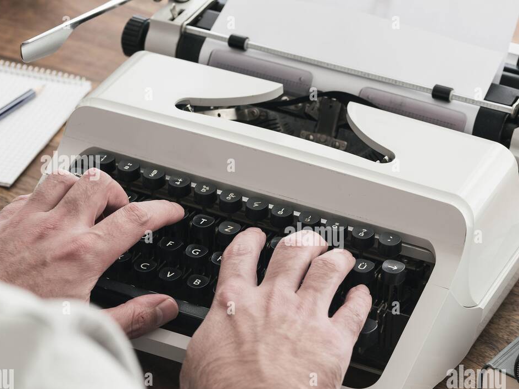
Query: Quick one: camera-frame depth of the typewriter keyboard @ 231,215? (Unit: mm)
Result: ~726 mm.
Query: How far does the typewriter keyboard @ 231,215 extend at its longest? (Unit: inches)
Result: ~8.7 in.
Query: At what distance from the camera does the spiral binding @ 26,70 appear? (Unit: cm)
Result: ~97.4 cm.
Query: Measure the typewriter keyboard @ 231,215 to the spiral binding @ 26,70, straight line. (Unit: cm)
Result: ~33.9 cm.
